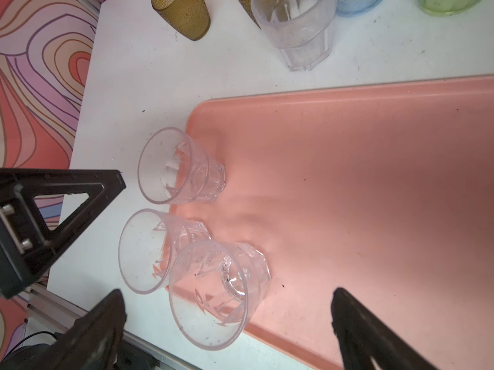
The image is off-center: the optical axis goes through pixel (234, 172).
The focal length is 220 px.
Output the position of the dimpled olive-brown tumbler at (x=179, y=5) minus the position of the fingertips, along camera axes x right, y down, z forward, in cm.
(-6.4, -28.6, 22.6)

